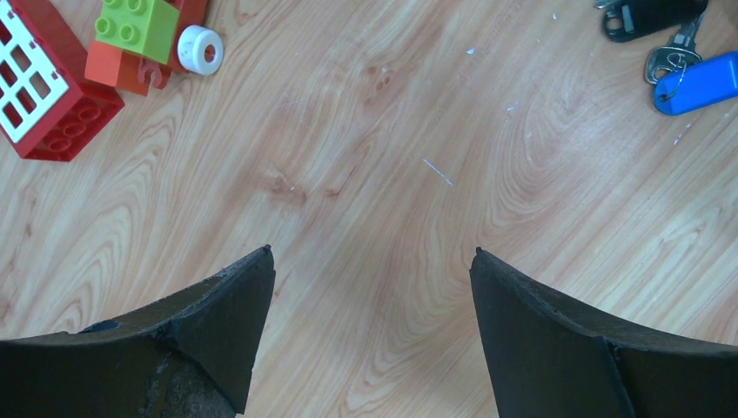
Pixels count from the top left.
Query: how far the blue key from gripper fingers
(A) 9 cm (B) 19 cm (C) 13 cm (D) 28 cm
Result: (B)
